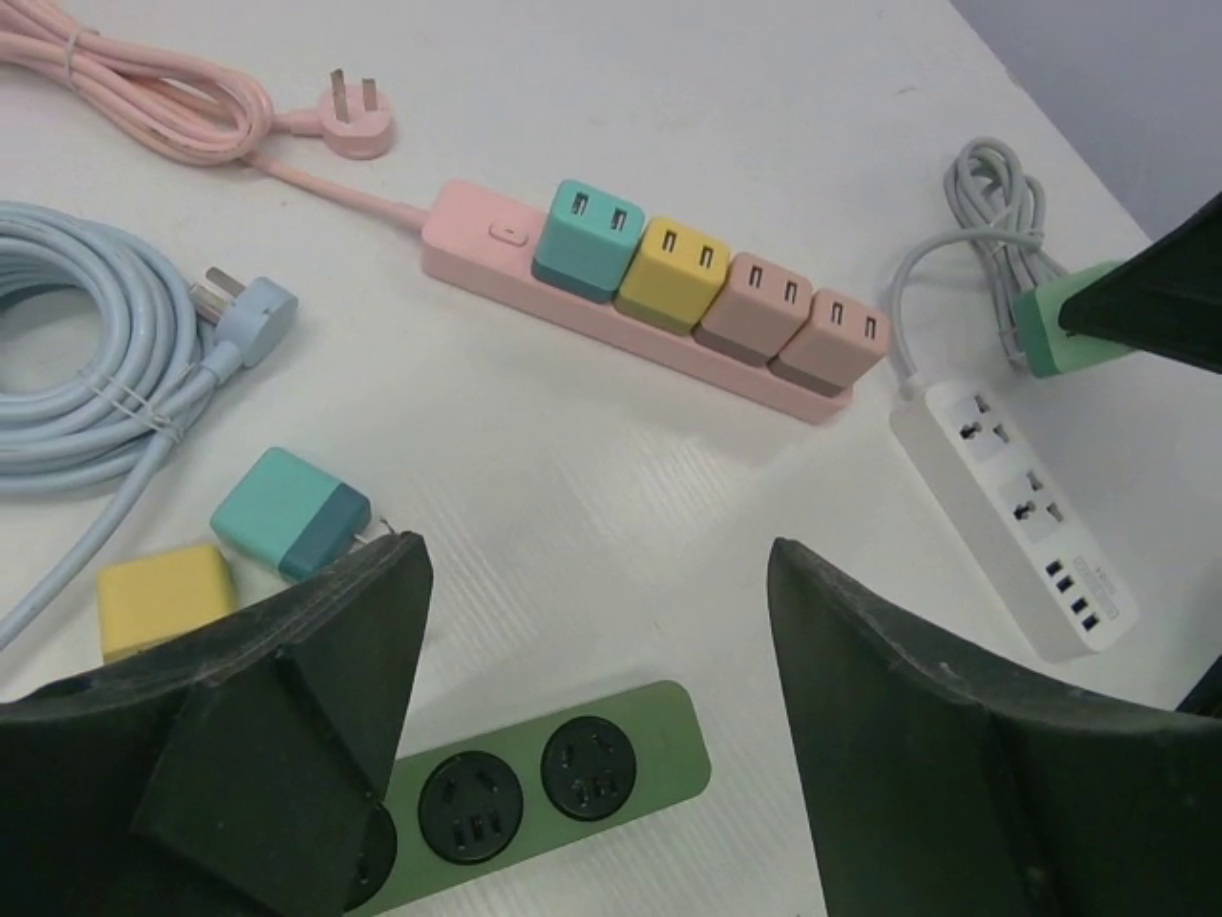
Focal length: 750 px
### From the camera, how far is the green plug located at column 1054, row 352?
32.9 centimetres.

### From the camera, how far is the white power strip located at column 1041, row 558?
37.8 centimetres.

### From the camera, how far is the teal plug located at column 592, row 230?
31.7 centimetres.

### From the camera, how far is the green power strip located at column 655, row 715?
29.4 centimetres.

### From the camera, how far is the pink power strip located at column 482, row 234?
35.4 centimetres.

### Judging by the image, how wide do you think the white power strip located at column 1041, row 558 is?
5.6 centimetres.

